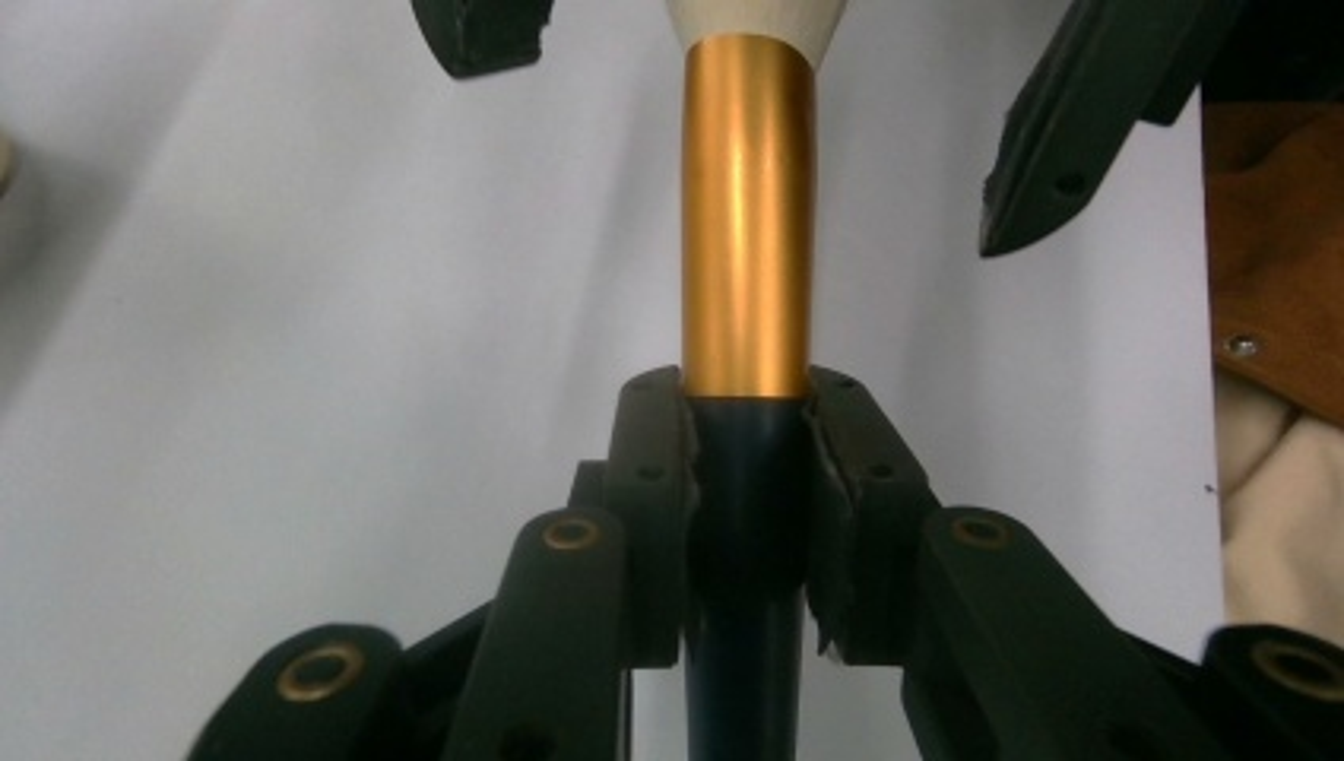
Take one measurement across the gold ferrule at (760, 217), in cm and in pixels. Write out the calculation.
Physical size ~ 1.5 cm
Endpoints: (683, 217), (813, 217)
Size in the image = 813 - 683 = 130 px
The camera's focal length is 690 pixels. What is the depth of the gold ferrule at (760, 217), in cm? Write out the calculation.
Depth = focal length * physical size / size in the image = 690 * 1.5 / 130 = 8.0 cm
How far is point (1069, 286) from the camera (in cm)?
18.9
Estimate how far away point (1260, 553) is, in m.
0.202
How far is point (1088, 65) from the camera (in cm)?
7.3
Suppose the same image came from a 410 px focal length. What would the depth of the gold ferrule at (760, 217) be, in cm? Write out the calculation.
Depth = focal length * physical size / size in the image = 410 * 1.5 / 130 = 4.7 cm
